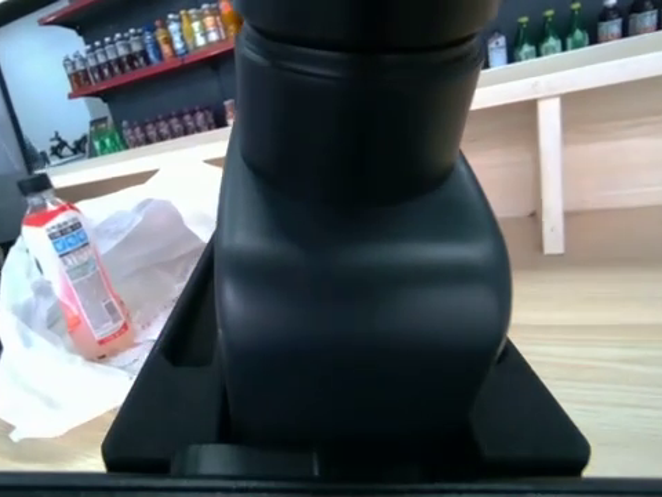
Q: Based on this photo, what's the distance between the spot at x=105, y=86 and the spot at x=527, y=461 in millimetres?
A: ~2574 mm
Q: So how far away from us is the spot at x=119, y=130 in this picture in millimetres?
A: ~2365 mm
Q: Out of the spot at x=527, y=461 and the spot at x=614, y=452, which one is the farther away?
A: The spot at x=614, y=452
Q: Tell me if the spot at x=408, y=167 is nearer to the camera than 30 mm. True or false?
A: False
Q: the camera and the spot at x=619, y=210 more than 1000 mm apart? True or false?
A: False
Q: Let me check the distance from the spot at x=614, y=452 to the spot at x=619, y=210. Measure in millimetres.
A: ~347 mm
